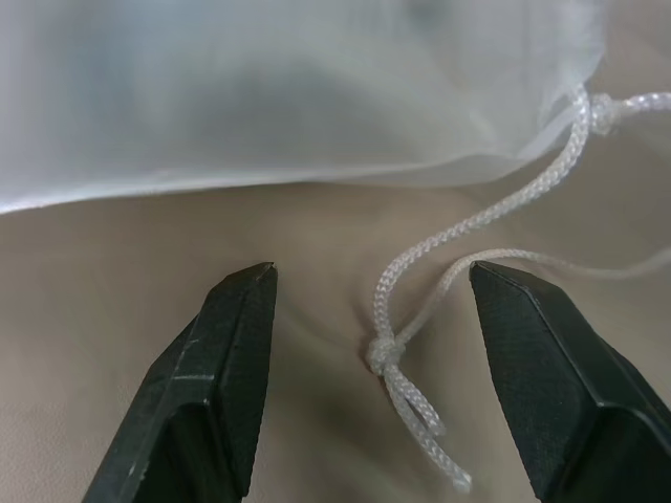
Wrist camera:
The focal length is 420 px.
does the camera sit more than 10 centimeters from point [517, 284]
True or false?
Answer:
False.
Say the depth of point [310, 270]. [cm] Digits only.
Answer:
10.9
I'd like the distance from the camera to point [497, 365]. [cm] Digits only.
Answer:
8.8
For this image, determine the depth of point [562, 322]. [cm] Digits only.
Answer:
6.9
How long would a straight line from point [517, 284] to point [310, 270] be, in cm? Digits only.
Answer:
5.1
How far is point [399, 355] from point [409, 285], in cm? Digits only.
Answer:
1.9
Which would the camera see as farther away: point [399, 355] or point [537, 301]?
Answer:
point [399, 355]
Could you estimate how far point [409, 285] is from the camera, in cm? Digits only.
Answer:
11.3
